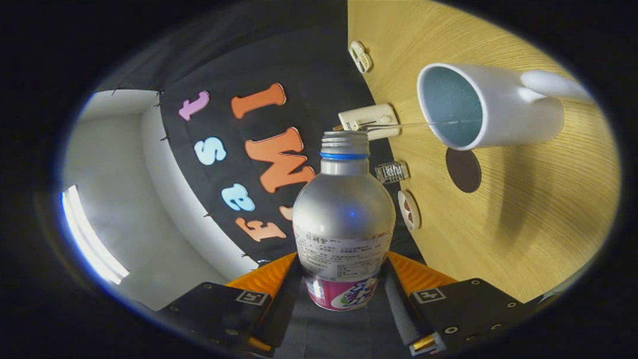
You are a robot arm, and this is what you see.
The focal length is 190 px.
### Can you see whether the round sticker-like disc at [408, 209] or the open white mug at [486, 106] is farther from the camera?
The round sticker-like disc

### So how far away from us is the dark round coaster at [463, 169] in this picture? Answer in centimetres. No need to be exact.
Around 25 centimetres

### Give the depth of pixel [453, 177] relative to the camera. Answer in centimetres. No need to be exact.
Around 29 centimetres

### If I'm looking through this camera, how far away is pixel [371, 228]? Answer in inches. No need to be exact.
Around 4 inches

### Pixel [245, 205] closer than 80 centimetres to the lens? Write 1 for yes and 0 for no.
0

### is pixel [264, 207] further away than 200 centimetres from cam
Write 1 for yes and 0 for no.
0

